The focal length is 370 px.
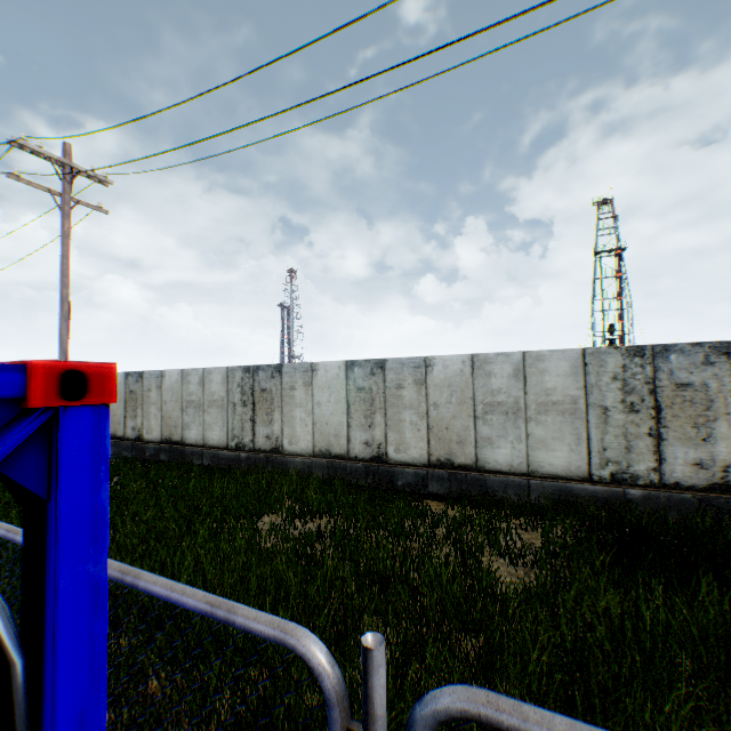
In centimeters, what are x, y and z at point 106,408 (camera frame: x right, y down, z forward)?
(-82, 14, 116)

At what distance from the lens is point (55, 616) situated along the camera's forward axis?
3.34ft

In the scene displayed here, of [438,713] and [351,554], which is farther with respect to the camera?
[351,554]

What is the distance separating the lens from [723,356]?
7.10 meters

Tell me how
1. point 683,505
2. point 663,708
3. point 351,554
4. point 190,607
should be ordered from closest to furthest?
1. point 190,607
2. point 663,708
3. point 351,554
4. point 683,505

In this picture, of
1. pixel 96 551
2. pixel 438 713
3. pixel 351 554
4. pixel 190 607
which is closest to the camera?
pixel 438 713

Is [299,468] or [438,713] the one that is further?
[299,468]

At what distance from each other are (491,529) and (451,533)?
38.7 inches

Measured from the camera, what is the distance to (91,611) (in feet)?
3.60

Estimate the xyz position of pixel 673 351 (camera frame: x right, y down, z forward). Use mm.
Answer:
(6274, -291, 7449)

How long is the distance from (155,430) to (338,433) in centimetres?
862

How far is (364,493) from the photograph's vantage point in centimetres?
925

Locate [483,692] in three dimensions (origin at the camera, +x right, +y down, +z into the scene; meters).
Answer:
(0.29, 0.80, 0.89)

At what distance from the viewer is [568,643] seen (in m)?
3.78

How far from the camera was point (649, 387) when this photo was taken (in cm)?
761

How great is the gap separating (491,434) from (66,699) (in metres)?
8.90

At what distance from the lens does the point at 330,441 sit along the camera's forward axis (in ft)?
36.3

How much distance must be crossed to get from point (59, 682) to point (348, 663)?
12.4 feet

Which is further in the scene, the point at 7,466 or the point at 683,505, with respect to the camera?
the point at 683,505

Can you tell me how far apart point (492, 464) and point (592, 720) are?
6.10 metres

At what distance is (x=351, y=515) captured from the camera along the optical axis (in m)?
8.10

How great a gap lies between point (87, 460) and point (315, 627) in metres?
4.15

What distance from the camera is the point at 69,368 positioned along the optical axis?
1058 millimetres
